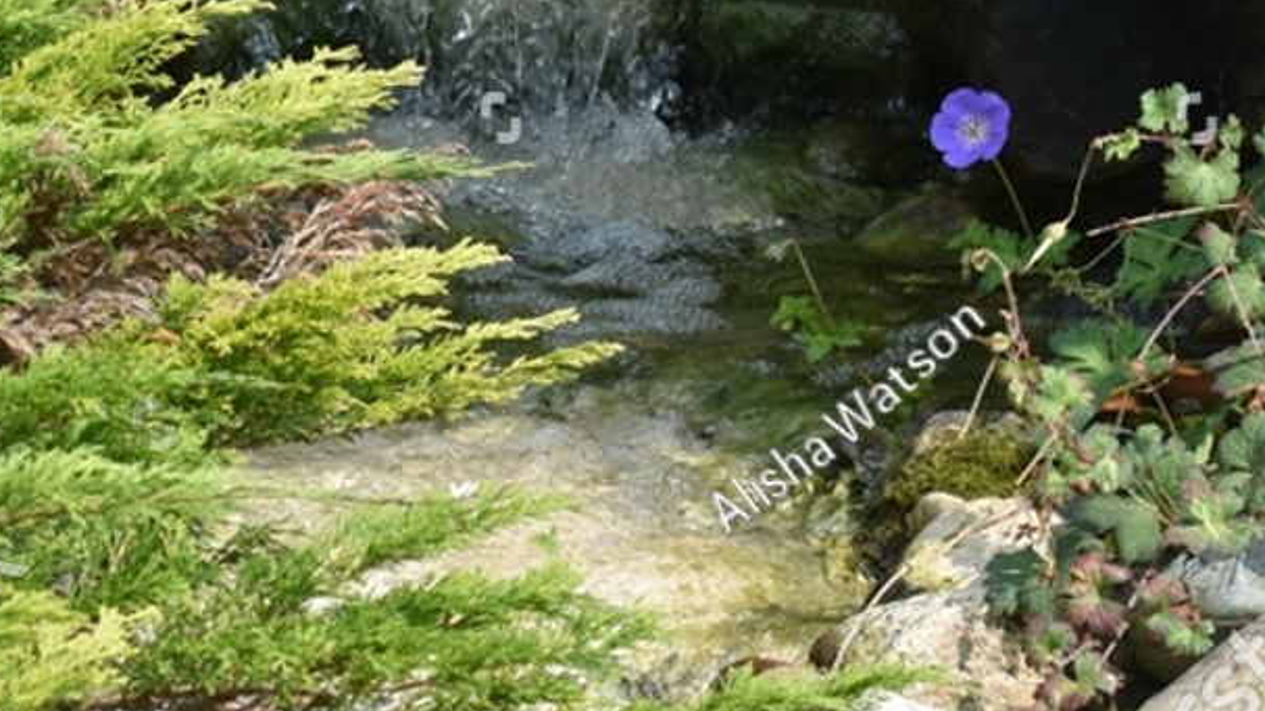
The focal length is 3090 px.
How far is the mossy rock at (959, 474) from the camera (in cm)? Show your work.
Endpoints: (888, 480), (1037, 450)
Actual size ≈ 25.9 cm
Apparent size = √((1037 - 888)² + (480 - 450)²) = 152 px
Depth = focal length × actual size / apparent size = 3090 × 25.9 / 152 = 526.5 cm
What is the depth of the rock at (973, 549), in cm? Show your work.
Endpoints: (905, 550), (1043, 538)
Actual size ≈ 21.9 cm
Apparent size = √((1043 - 905)² + (550 - 538)²) = 139 px
Depth = focal length × actual size / apparent size = 3090 × 21.9 / 139 = 486.8 cm
